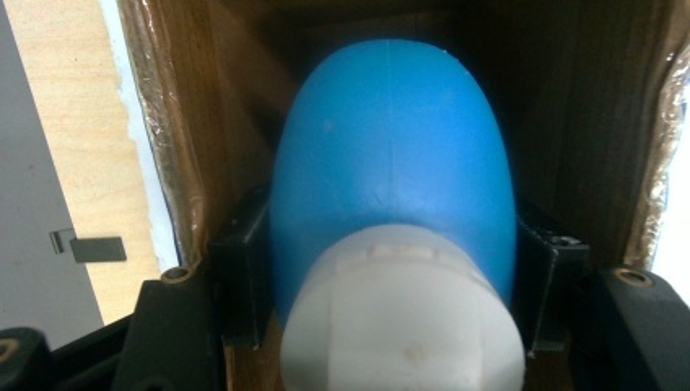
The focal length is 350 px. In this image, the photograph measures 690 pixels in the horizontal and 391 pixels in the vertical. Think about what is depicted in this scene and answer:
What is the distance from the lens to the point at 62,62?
24.8 centimetres

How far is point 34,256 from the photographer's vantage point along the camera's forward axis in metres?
1.070

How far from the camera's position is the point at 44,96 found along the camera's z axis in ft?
0.843

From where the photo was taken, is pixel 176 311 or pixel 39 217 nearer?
pixel 176 311

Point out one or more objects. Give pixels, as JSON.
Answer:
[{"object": "white cap", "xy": [402, 318]}]

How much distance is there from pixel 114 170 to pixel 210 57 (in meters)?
0.230

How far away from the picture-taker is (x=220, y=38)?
0.311 ft

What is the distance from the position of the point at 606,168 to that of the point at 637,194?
11mm

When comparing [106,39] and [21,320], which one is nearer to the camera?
[106,39]

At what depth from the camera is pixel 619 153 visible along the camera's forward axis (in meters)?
0.077

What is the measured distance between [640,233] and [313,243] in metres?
0.070

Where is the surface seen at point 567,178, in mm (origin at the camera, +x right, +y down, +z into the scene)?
(58, -5, 91)

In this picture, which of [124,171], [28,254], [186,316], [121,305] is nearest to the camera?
[186,316]

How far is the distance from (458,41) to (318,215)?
182 millimetres

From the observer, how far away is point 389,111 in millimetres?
73

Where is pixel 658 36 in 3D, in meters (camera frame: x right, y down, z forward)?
(0.059, -0.030, 0.066)

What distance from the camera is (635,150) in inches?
2.86

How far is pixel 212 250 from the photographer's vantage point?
7.0 cm
